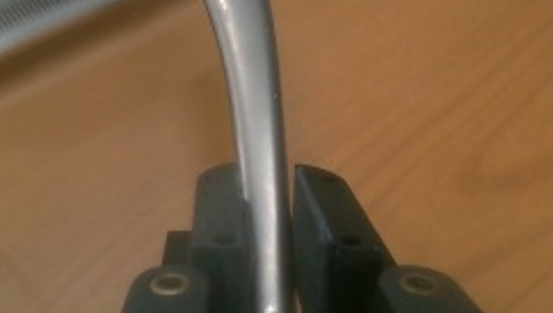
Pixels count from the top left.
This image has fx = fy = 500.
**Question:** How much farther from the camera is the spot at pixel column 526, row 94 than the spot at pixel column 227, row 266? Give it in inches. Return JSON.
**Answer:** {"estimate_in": 4.9}

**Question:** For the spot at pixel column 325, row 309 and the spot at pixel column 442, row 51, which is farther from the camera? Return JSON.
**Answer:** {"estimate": "spot at pixel column 442, row 51"}

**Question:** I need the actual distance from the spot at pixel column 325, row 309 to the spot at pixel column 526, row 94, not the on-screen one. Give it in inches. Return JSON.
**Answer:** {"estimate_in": 6.2}

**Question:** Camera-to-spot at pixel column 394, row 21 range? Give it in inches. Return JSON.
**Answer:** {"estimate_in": 8.1}

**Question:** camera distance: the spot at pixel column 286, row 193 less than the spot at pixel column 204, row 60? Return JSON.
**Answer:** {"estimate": true}

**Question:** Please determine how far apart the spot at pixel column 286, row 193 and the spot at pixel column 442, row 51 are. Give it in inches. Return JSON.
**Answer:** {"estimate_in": 5.1}

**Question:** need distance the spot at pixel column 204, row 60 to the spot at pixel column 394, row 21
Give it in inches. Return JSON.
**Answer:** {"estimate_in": 3.1}

